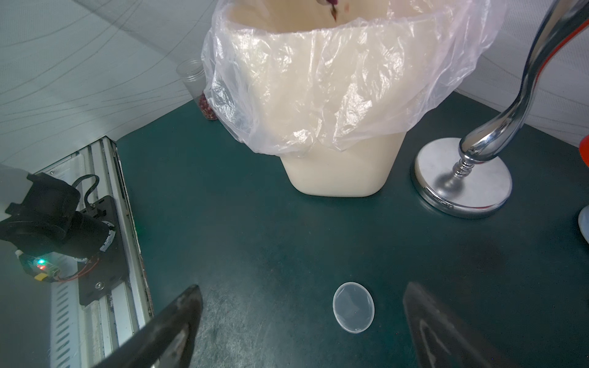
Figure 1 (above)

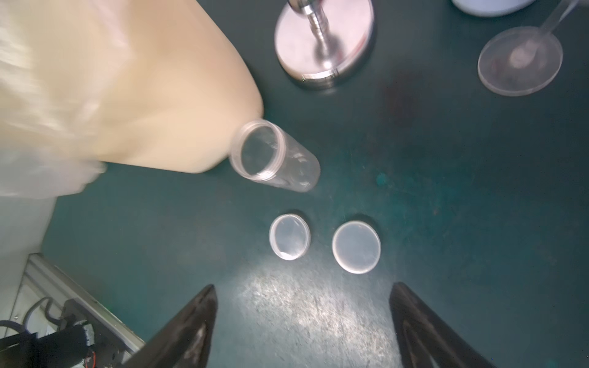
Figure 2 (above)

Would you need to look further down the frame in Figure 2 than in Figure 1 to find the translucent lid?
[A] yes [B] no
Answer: B
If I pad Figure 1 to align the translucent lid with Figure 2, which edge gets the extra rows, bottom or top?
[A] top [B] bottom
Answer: B
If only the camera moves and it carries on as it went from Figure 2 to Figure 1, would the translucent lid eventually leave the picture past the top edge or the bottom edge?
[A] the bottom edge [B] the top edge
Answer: A
